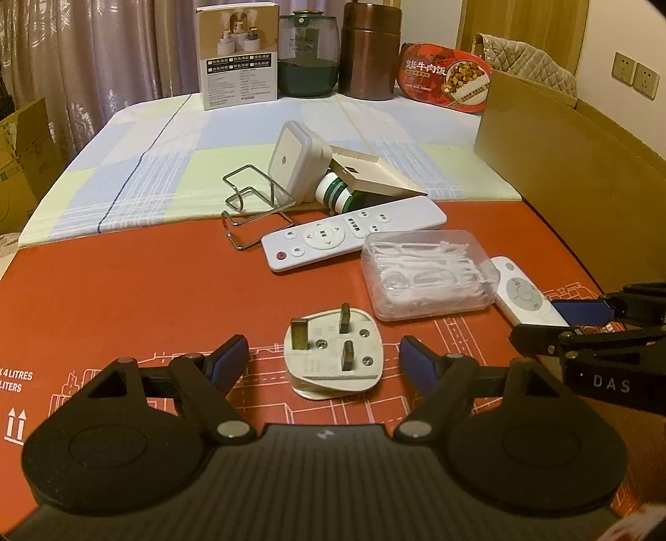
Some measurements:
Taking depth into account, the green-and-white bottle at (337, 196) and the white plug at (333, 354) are 14.0 centimeters apart.
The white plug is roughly 5.0 centimeters across.
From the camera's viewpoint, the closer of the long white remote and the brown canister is the long white remote.
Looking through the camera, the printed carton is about 40.2 centimeters away.
